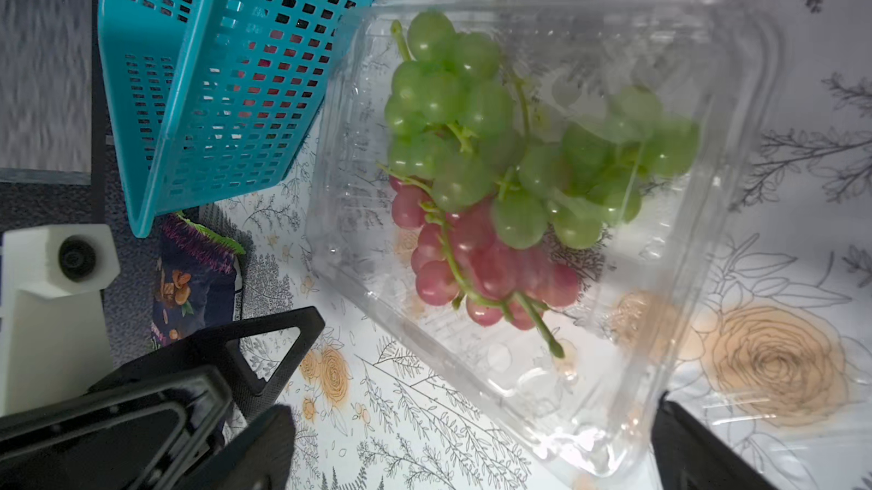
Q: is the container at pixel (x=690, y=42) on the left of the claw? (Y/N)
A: N
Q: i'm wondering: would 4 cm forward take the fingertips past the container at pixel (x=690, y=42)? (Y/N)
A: N
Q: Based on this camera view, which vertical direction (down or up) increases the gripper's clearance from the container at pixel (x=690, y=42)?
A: down
